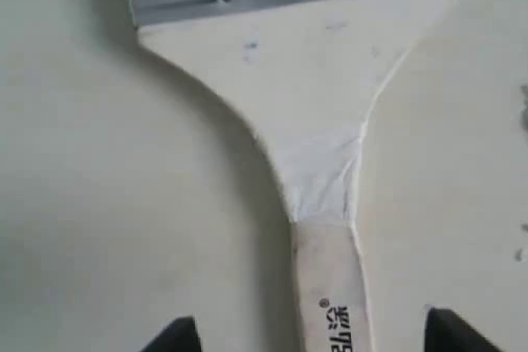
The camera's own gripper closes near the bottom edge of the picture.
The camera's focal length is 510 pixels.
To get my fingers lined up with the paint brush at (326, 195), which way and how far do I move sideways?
Right by 0.2 in.
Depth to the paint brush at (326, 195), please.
6.6 in.
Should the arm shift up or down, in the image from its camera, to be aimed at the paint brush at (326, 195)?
Up.
